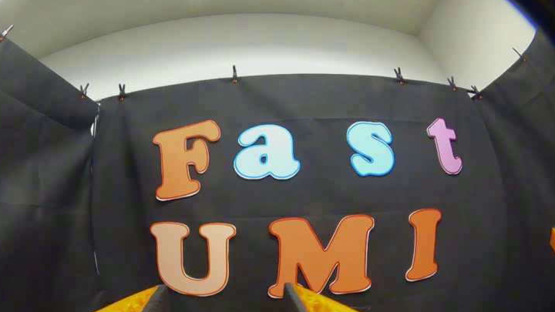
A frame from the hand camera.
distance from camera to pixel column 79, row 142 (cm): 83.9
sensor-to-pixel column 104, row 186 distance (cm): 85.9
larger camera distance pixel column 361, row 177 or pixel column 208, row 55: pixel column 208, row 55
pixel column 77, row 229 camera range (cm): 67.8
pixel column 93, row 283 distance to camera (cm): 65.5
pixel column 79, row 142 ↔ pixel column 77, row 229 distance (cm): 45.8
